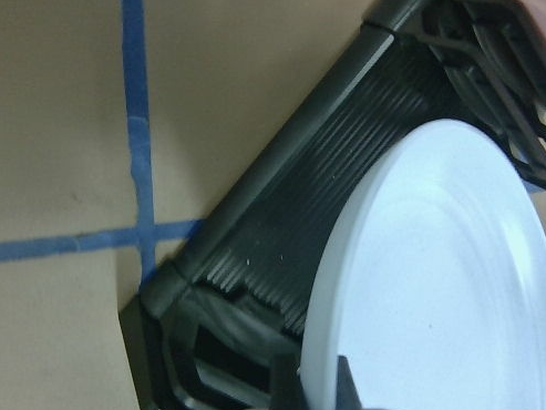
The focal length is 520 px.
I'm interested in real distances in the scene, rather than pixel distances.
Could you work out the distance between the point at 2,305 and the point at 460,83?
Roughly 252 mm in a straight line.

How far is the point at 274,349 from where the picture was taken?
Roughly 292 mm from the viewpoint.

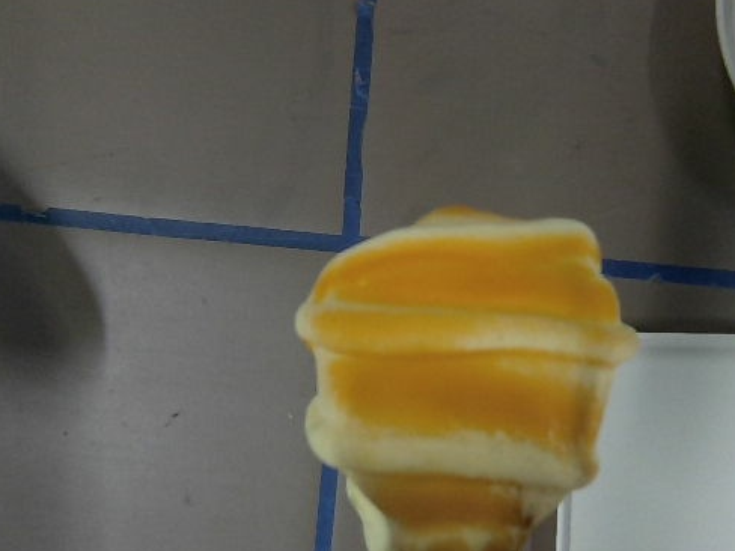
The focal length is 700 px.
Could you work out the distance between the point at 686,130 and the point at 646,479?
Roughly 200 mm in a straight line.

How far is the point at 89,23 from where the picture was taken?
Roughly 396 mm from the viewpoint.

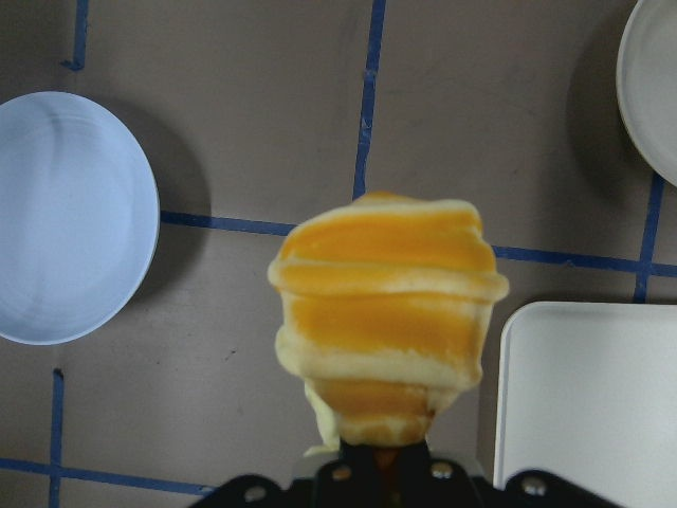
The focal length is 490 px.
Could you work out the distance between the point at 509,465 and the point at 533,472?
Roughly 346 mm in a straight line.

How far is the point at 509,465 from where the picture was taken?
Roughly 415 mm from the viewpoint.

